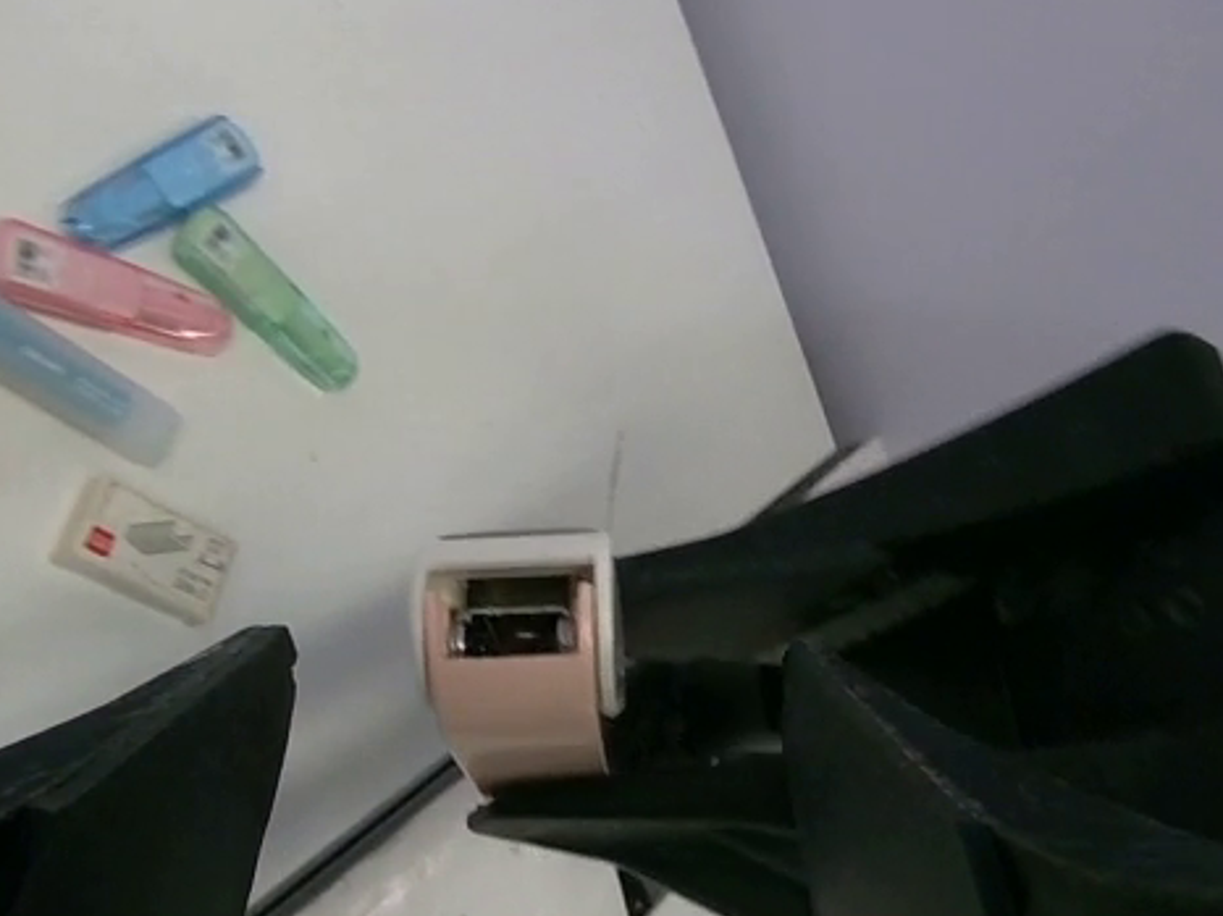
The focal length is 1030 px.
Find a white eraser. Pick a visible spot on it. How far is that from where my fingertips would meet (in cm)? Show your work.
Where the fingertips would meet: at (530, 660), depth: about 14.9 cm
White eraser: at (127, 541), depth: about 33.8 cm
Forward = object depth - fingertip depth = 33.8 - 14.9 = 18.9 cm
Right of the fingertips: about -14.1 cm
Down from the fingertips: about -1.8 cm
Straight-line distance = sqrt(forward^2 + right^2 + down^2) = sqrt(18.9^2 + (-14.1)^2 + (-1.8)^2) = 23.6 cm
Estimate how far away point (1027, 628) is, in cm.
17.0
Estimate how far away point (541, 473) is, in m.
0.50
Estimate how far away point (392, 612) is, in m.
0.43
